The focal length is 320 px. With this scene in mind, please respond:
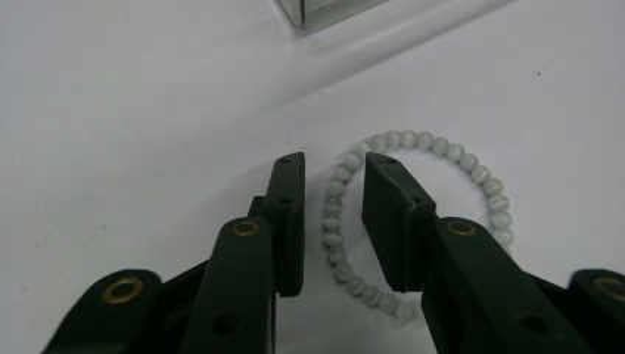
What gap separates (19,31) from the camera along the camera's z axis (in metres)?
0.133

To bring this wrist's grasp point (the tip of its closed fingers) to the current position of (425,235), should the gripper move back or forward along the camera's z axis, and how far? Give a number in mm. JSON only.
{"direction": "back", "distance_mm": 40}

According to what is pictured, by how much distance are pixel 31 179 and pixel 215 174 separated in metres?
0.068

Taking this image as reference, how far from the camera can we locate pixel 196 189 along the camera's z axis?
0.372 ft

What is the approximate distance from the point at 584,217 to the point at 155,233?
146 mm

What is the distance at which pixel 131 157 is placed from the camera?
117 millimetres

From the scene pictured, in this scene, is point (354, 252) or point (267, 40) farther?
point (267, 40)

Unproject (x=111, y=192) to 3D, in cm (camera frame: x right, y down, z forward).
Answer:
(-7.2, 0.5, 11.4)

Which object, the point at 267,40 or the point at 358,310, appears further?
the point at 267,40

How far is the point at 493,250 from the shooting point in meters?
0.063

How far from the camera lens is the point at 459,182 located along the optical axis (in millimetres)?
112

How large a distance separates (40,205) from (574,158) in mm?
191

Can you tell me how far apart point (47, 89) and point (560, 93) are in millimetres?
199

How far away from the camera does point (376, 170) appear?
88 mm

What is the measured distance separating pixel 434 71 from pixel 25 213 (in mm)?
158

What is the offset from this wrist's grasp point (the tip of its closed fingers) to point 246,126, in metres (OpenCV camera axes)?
(-0.034, -0.026, 0.006)

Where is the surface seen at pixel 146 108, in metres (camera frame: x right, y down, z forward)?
(-0.064, -0.026, 0.122)

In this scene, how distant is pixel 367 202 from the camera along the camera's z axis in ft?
0.313

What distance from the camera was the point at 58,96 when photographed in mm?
124

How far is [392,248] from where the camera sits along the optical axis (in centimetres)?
7.9

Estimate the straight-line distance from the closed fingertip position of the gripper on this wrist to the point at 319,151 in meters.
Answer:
0.019

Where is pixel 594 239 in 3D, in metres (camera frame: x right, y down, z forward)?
(0.094, 0.021, 0.106)

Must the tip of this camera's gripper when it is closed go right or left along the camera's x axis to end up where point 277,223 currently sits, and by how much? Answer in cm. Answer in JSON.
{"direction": "left", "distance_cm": 1.8}

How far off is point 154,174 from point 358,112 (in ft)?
0.256
